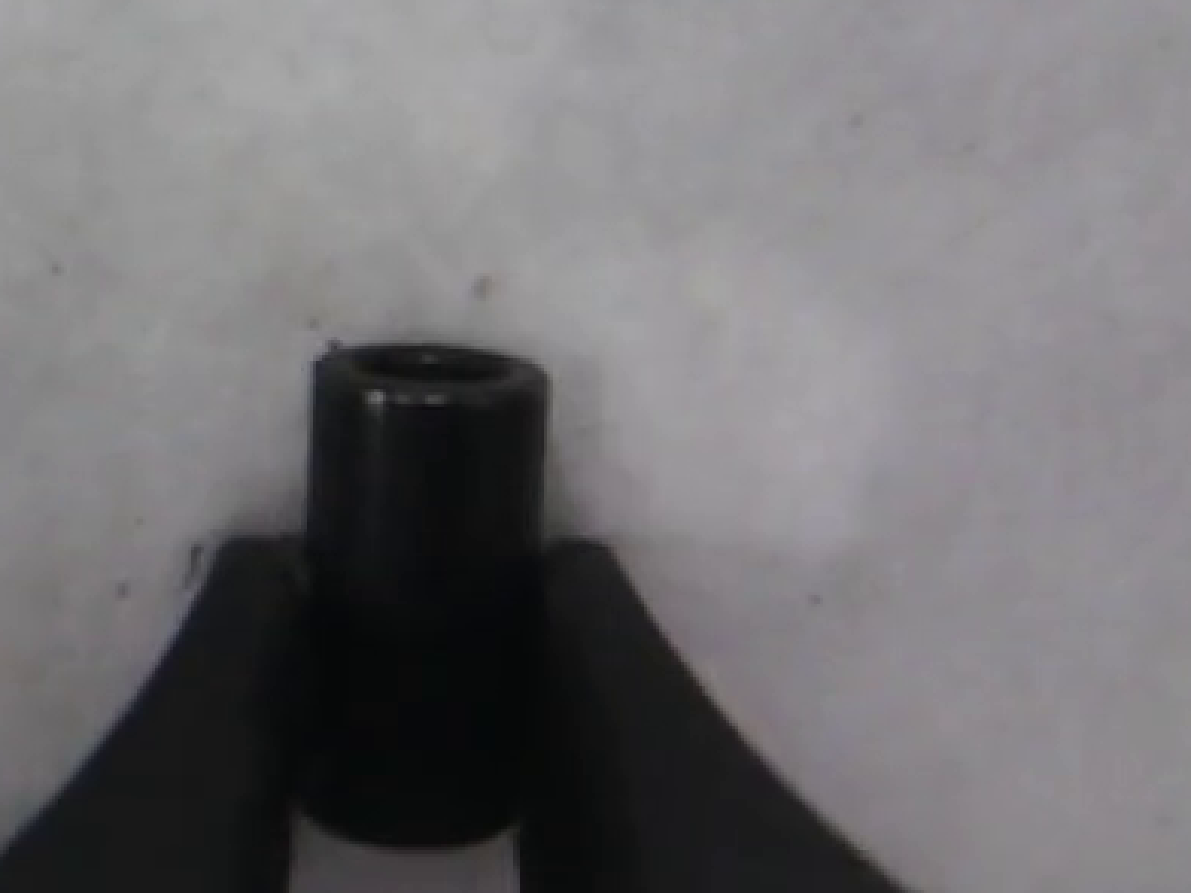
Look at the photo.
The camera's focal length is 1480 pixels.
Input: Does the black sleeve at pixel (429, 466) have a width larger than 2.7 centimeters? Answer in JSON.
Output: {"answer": false}
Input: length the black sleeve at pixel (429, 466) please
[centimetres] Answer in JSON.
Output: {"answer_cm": 3.7}
